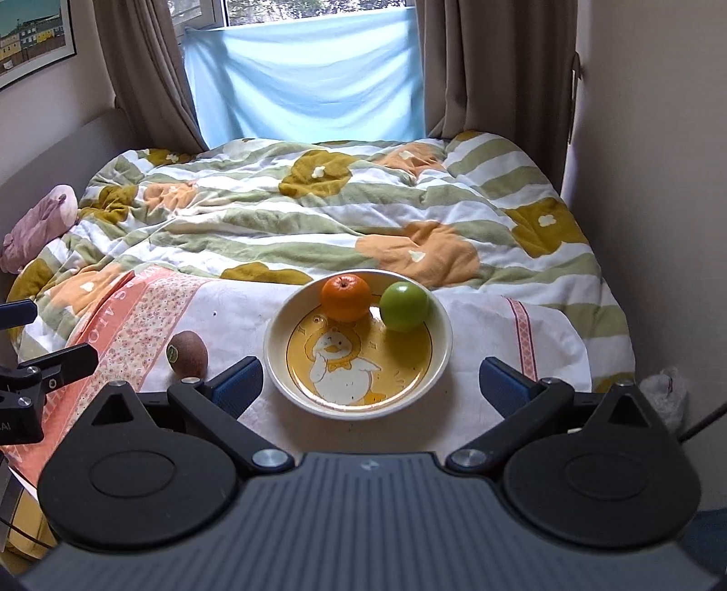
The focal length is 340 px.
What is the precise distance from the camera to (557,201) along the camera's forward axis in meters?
0.85

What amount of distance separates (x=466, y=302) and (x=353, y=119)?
1.29 m

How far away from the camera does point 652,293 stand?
65.6 centimetres

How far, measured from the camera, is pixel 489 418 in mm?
301

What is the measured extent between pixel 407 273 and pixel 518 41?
980 mm

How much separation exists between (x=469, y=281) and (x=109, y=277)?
100.4cm

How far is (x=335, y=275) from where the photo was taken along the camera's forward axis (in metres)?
0.42

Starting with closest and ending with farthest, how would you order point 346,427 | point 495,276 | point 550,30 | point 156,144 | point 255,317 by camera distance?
point 346,427 → point 255,317 → point 495,276 → point 550,30 → point 156,144

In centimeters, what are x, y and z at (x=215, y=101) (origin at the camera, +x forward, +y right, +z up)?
(142.9, -77.6, 91.4)

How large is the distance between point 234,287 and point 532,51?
4.162 ft

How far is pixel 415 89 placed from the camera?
1.32 meters

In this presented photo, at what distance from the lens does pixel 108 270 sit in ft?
2.74

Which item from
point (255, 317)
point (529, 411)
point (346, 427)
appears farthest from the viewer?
point (255, 317)

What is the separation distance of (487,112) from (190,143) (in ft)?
4.55

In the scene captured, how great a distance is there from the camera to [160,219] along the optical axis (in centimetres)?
99.9

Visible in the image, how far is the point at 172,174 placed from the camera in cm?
119.0

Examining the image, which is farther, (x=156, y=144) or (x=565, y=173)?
(x=156, y=144)

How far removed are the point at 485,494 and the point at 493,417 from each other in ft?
0.96

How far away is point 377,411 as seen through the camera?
0.28 metres

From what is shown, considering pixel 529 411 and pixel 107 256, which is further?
pixel 107 256

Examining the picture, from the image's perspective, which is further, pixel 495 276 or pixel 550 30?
pixel 550 30

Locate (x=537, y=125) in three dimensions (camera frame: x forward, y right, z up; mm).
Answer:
(1128, 676, 619)

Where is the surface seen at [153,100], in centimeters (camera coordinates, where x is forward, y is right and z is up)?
(124.1, -104.9, 88.3)
